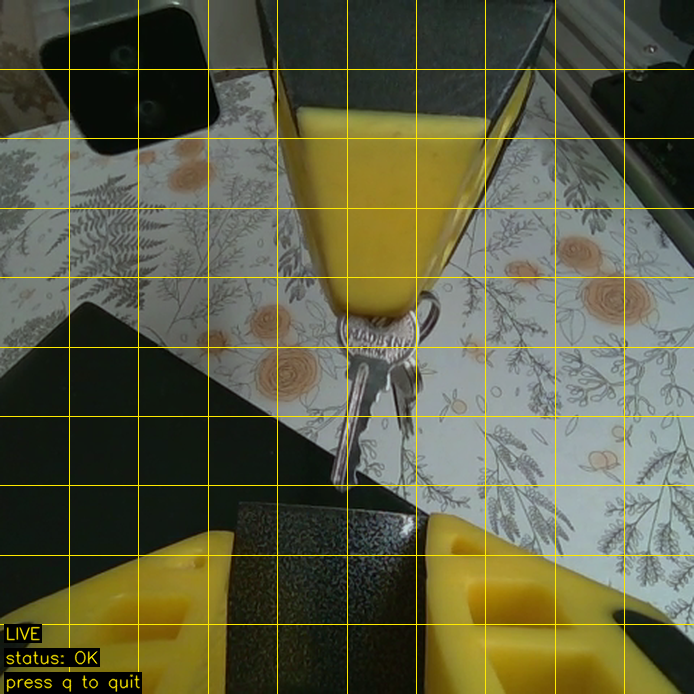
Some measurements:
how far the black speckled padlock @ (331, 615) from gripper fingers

approx. 1.3 centimeters

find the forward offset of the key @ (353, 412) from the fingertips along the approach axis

approx. 2.0 centimeters

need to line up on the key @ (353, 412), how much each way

right: 0.6 centimeters and up: 1.5 centimeters

